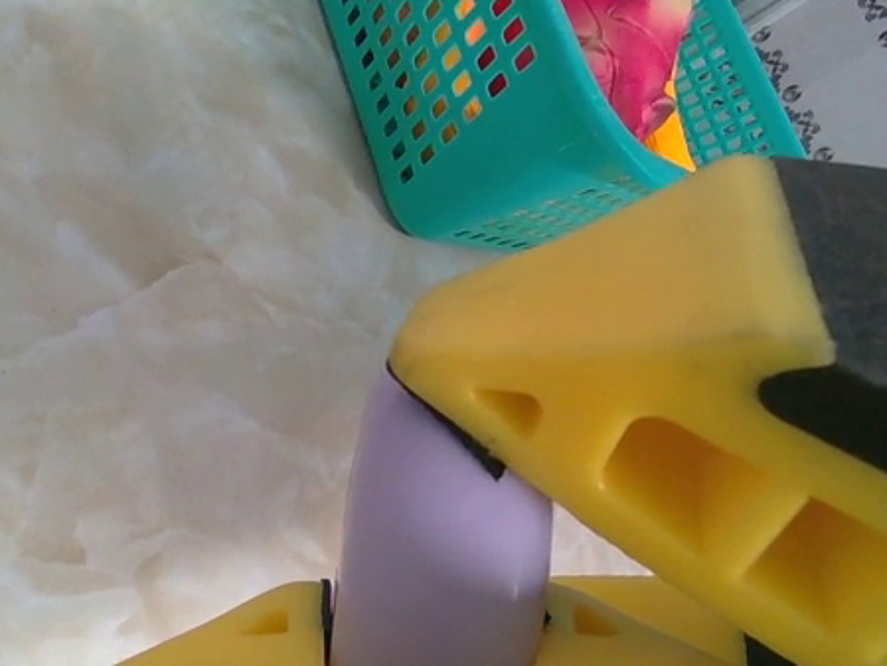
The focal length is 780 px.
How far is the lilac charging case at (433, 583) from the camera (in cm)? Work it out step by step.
Actual size ≈ 1.9 cm
Opposite edges: (341, 572), (545, 597)
Size in pixels = sqrt((545 - 341)^2 + (597 - 572)^2) = 206 px
Distance from the camera = focal length * actual size / size in pixels = 780 * 1.9 / 206 = 7.2 cm
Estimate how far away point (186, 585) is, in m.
0.186
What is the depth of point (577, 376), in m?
0.062
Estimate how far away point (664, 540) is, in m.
0.064
